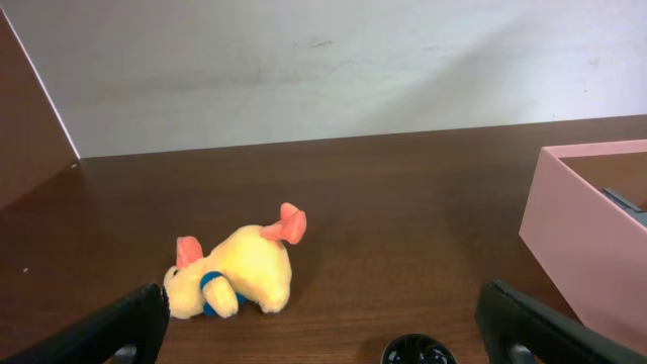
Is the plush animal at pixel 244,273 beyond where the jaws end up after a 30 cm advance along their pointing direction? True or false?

false

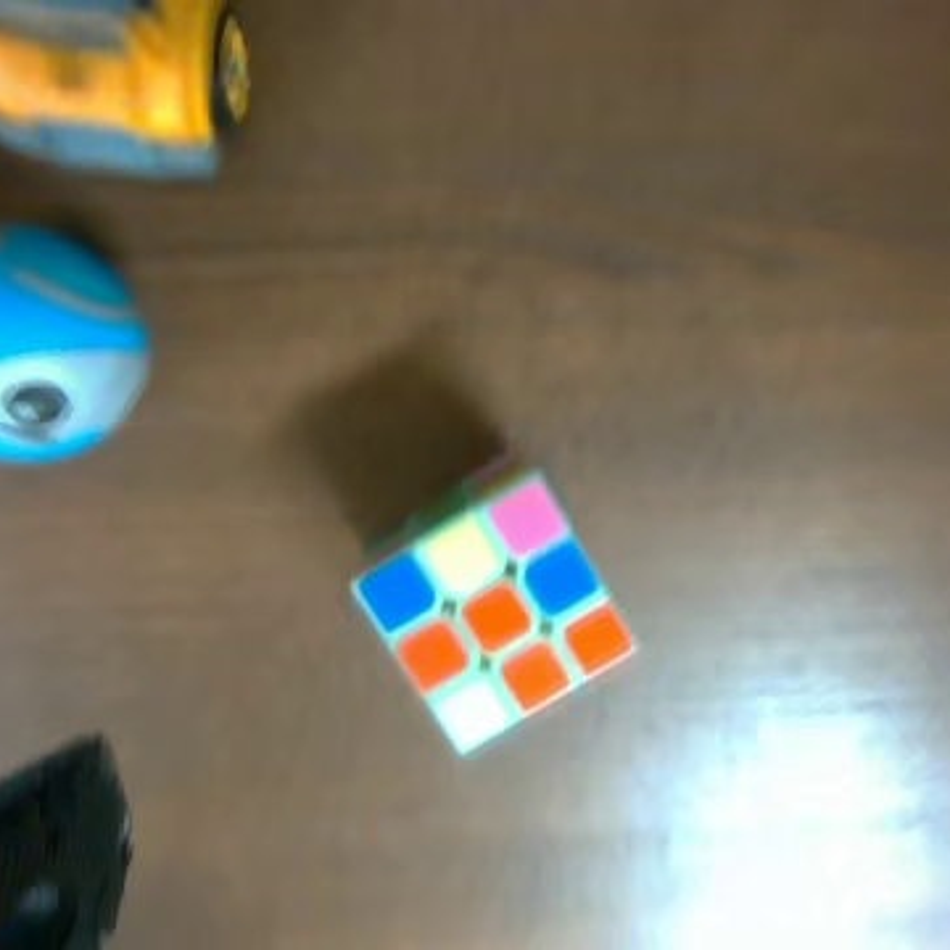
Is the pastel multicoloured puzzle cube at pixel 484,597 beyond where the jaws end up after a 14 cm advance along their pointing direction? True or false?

false

